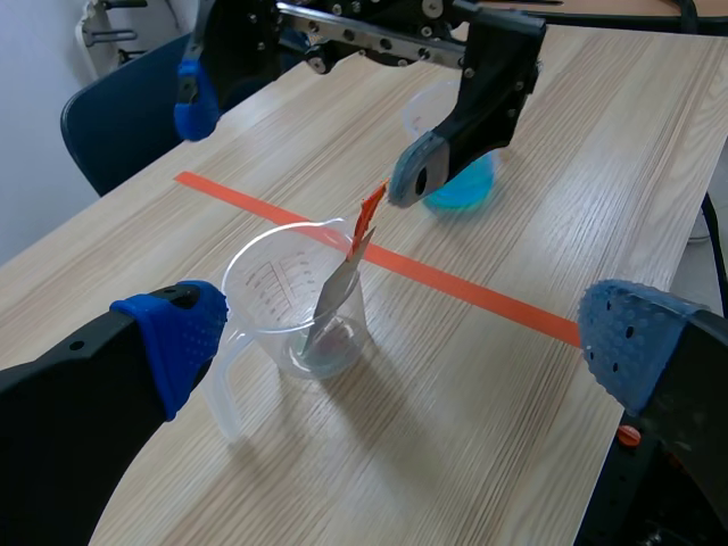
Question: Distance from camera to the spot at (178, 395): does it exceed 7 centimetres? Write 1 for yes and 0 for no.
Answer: 1

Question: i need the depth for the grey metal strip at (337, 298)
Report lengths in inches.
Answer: 10.6 inches.

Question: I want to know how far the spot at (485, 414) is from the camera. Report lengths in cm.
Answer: 29.9 centimetres.

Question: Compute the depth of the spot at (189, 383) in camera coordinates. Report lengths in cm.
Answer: 9.8 centimetres.

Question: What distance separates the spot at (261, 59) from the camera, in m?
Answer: 0.244 metres.

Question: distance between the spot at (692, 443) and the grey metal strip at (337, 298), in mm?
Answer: 207 millimetres.

